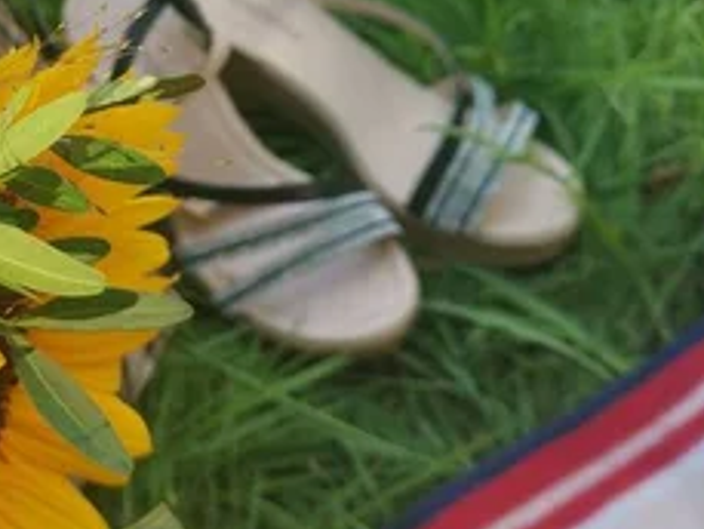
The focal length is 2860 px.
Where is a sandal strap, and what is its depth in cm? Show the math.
Position in the image: (293, 244)
Edge pixels: (182, 269), (391, 213)
Apparent span = √((391 - 182)² + (269 - 213)²) = 216 px
Actual span ≈ 9.2 cm
Depth = focal length · actual span / apparent span = 2860 · 9.2 / 216 = 121.8 cm
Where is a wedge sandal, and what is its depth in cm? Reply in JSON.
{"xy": [373, 99], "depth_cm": 129.1}
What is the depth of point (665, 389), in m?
1.22
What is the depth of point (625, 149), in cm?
131.3
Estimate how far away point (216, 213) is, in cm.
123.9
